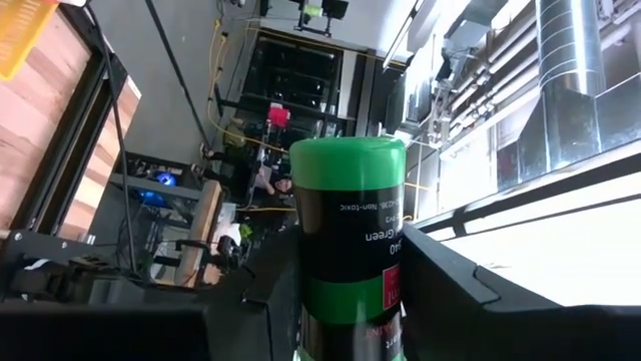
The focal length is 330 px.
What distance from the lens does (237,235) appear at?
227.3 centimetres

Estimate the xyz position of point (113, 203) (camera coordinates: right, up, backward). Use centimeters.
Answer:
(-133.3, -12.4, -205.3)

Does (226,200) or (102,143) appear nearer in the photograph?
(102,143)

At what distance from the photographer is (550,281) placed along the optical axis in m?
1.961

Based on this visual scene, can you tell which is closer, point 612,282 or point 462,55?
point 612,282

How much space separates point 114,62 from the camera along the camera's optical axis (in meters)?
0.572

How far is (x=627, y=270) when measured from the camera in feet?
4.760

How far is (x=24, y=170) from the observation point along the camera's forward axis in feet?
1.486

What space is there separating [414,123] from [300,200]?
4474mm

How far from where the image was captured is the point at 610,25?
209.7cm

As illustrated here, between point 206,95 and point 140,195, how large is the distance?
2.377m

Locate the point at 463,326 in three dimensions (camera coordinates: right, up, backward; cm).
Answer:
(2.7, -2.8, -6.3)

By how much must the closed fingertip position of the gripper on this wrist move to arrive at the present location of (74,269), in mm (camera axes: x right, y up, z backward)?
(-356, -100, -338)

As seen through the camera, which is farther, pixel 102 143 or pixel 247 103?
pixel 247 103

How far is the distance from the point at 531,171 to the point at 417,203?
247.0 centimetres

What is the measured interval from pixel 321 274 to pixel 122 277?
457 millimetres

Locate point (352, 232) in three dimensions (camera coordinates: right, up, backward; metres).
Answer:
(0.008, -0.013, -0.085)

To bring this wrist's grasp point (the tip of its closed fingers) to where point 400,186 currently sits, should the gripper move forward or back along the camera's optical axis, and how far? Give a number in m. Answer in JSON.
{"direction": "back", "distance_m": 0.019}

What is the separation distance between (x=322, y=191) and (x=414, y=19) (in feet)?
15.547

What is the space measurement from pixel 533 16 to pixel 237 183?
12.305ft

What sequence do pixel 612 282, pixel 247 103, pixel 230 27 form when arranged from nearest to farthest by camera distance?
pixel 612 282
pixel 230 27
pixel 247 103

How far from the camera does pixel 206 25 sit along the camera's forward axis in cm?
356.0

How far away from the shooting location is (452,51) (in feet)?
11.631

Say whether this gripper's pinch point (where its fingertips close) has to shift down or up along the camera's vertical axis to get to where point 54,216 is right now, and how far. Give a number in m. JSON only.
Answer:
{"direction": "down", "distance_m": 0.032}

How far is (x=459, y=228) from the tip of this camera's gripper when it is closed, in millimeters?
2225

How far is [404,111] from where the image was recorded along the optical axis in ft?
14.748

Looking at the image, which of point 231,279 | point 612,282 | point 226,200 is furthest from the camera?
point 226,200
